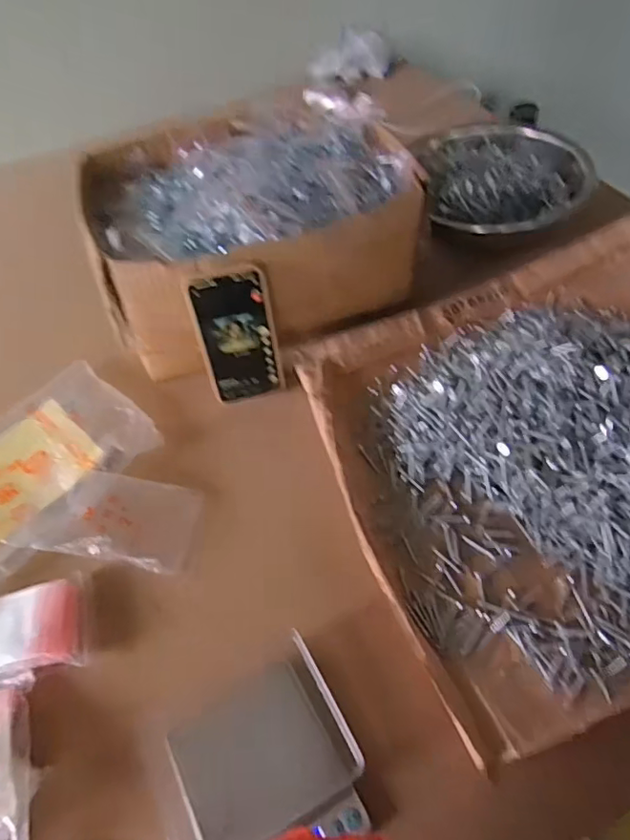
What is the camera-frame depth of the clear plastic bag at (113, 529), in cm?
51.9
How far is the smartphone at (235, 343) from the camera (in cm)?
56.7
